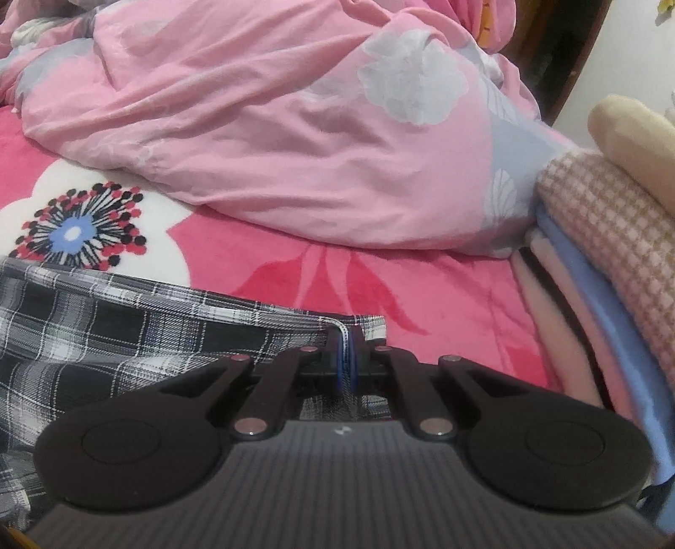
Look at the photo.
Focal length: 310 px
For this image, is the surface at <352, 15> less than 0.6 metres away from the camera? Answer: Yes
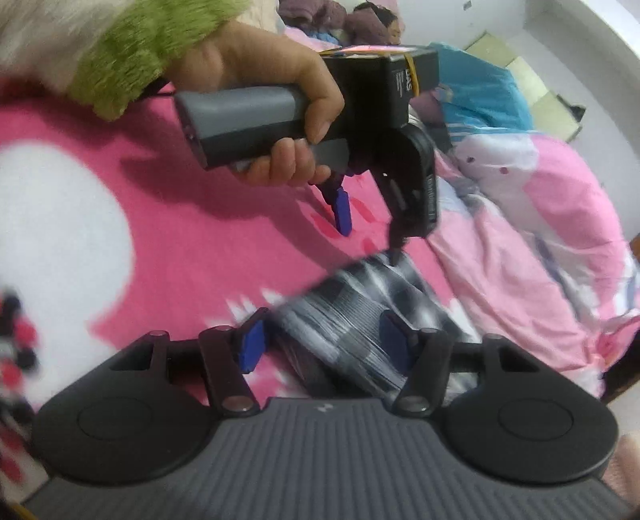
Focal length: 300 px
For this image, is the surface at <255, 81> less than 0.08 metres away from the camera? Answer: No
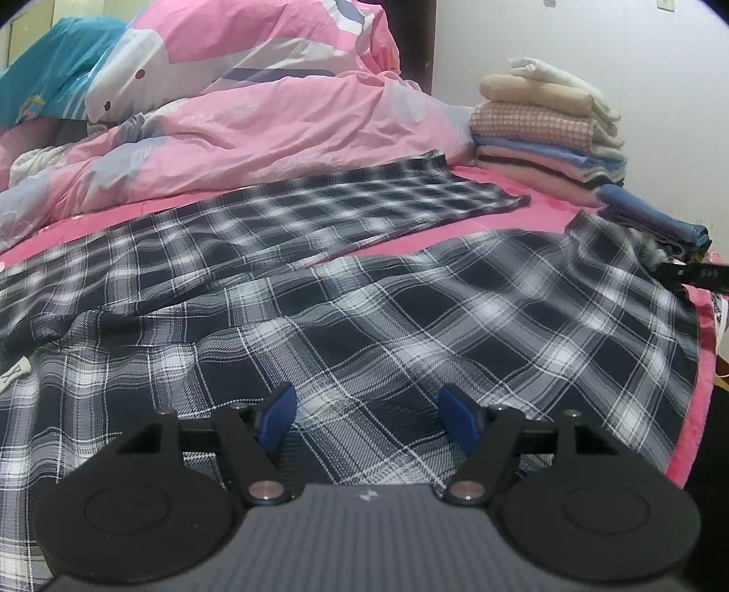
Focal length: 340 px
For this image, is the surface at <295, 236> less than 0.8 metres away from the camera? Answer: Yes
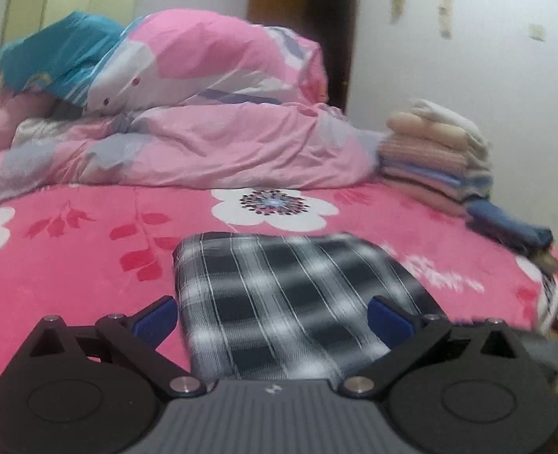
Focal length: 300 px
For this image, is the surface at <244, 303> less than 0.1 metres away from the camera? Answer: No
